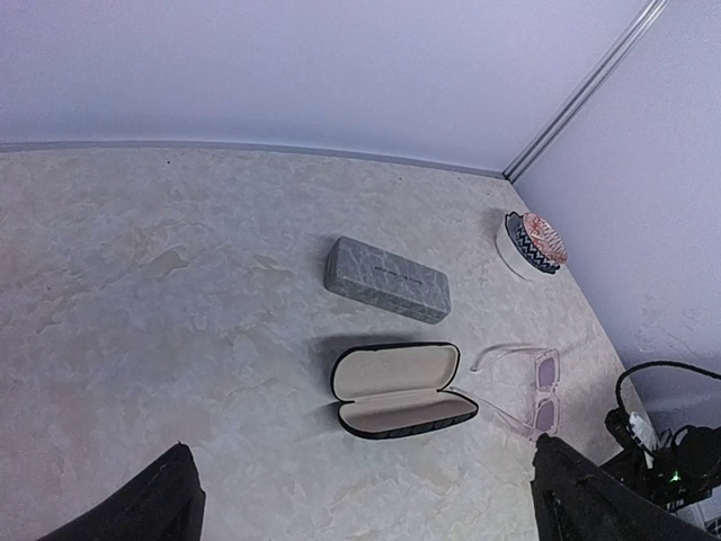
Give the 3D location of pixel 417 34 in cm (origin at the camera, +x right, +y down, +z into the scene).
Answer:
(8.4, -35.8, 52.6)

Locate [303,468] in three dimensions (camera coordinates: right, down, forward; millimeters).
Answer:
(-53, 181, 333)

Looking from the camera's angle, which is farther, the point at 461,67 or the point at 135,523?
the point at 461,67

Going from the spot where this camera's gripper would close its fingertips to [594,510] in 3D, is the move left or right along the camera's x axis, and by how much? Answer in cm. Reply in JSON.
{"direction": "right", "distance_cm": 4.7}

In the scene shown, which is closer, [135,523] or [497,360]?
[135,523]

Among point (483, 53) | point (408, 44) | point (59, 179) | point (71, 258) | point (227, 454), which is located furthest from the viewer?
point (483, 53)

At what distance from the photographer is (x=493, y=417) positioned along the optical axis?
0.465 meters

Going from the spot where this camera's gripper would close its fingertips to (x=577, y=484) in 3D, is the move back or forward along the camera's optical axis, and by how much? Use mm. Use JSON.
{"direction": "back", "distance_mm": 24}

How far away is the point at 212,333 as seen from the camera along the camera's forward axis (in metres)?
0.372

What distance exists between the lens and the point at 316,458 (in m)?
0.344

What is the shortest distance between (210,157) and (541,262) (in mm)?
561

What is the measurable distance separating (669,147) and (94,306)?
0.989 meters

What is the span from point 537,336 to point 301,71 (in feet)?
1.806

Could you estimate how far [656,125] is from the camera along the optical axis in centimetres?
64.1

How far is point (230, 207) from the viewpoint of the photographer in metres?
0.475

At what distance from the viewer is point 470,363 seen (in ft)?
1.651

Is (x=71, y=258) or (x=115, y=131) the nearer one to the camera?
(x=71, y=258)

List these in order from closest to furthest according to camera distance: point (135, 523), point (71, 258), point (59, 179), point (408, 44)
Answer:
1. point (135, 523)
2. point (71, 258)
3. point (59, 179)
4. point (408, 44)

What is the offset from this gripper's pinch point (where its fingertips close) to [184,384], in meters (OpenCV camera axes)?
(-0.163, 0.053, 0.234)

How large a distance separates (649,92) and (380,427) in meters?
0.853

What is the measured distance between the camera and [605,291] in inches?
30.96

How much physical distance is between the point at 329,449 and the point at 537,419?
0.307 meters

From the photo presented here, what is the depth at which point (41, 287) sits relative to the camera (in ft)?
0.997

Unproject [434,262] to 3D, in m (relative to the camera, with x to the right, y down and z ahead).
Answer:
(0.109, -0.014, 0.593)

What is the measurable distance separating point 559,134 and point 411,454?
82.5 cm

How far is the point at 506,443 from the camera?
1.475 feet

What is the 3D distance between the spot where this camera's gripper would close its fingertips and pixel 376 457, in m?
0.308
